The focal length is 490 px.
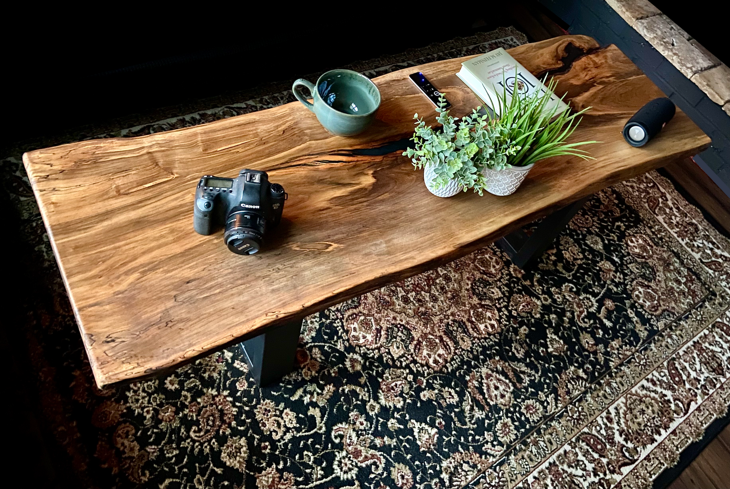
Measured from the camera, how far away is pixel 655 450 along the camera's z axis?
1.46 metres

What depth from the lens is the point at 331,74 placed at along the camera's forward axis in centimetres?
113

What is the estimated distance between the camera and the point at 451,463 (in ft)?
4.33

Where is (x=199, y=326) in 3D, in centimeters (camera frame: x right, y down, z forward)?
(-29, 14, 84)

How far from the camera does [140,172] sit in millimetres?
1001

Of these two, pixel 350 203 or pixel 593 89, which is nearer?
pixel 350 203

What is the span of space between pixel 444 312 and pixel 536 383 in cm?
35

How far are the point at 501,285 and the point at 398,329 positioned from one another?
16.4 inches

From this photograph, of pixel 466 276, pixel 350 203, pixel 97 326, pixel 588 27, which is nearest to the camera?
pixel 97 326

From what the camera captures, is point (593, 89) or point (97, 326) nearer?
point (97, 326)

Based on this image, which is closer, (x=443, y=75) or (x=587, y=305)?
(x=443, y=75)

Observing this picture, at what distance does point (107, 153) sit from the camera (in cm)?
101

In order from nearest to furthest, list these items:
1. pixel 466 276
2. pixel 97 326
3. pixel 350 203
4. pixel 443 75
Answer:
pixel 97 326 < pixel 350 203 < pixel 443 75 < pixel 466 276

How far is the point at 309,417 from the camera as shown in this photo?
4.32ft

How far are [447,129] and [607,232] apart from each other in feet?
3.82

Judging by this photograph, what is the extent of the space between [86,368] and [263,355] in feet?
1.64

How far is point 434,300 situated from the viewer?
1584 millimetres

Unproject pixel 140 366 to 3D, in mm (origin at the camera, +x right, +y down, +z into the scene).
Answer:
(-358, 194, 779)

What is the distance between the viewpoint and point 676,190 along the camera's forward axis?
6.80ft

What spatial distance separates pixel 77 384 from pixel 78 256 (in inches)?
21.9

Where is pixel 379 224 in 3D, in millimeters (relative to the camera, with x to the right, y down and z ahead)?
(32, -42, 1040)

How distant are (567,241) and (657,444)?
0.72 m

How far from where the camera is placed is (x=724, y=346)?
5.63 feet
